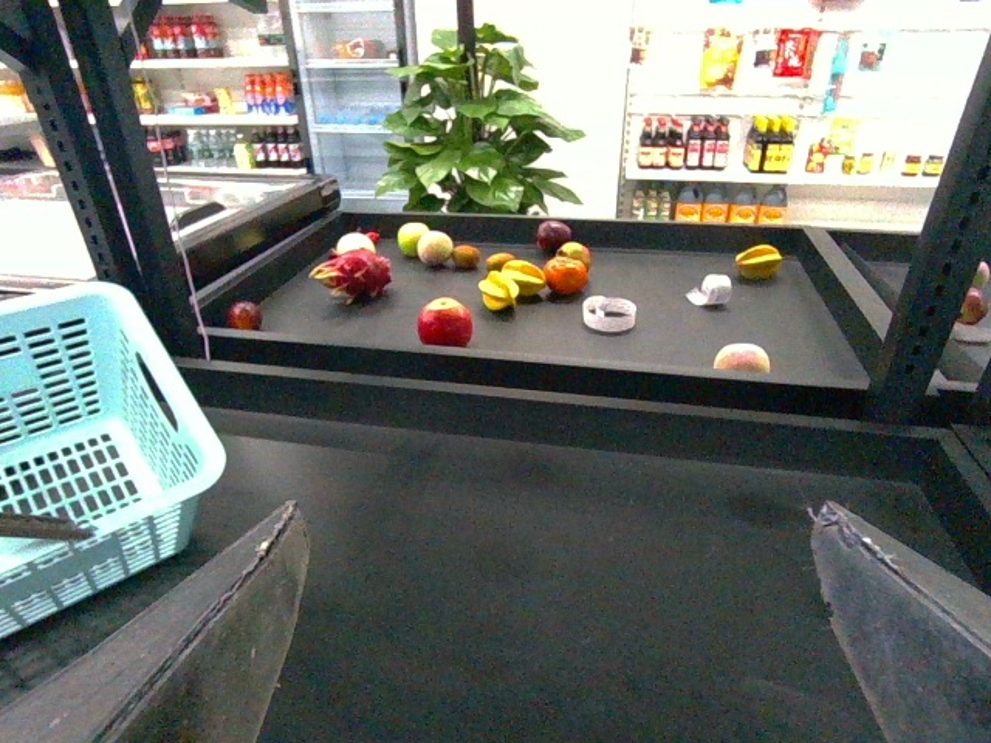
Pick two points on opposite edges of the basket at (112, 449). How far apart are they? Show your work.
Physical size ≈ 31.8 cm
Edge pixels: (113, 285), (113, 584)
Size in pixels = 584 - 285 = 299 px
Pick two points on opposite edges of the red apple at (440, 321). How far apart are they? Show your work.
Physical size ≈ 9.0 cm
Edge pixels: (418, 321), (471, 321)
Size in pixels = 471 - 418 = 53 px
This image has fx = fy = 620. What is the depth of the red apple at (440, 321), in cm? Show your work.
Distance from the camera = focal length * physical size / size in pixels = 620 * 9.0 / 53 = 105.3 cm
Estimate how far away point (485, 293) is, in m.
1.217
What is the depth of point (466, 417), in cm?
84.1
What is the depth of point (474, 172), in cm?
228.4
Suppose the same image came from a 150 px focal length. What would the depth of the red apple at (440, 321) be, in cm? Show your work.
Distance from the camera = focal length * physical size / size in pixels = 150 * 9.0 / 53 = 25.5 cm
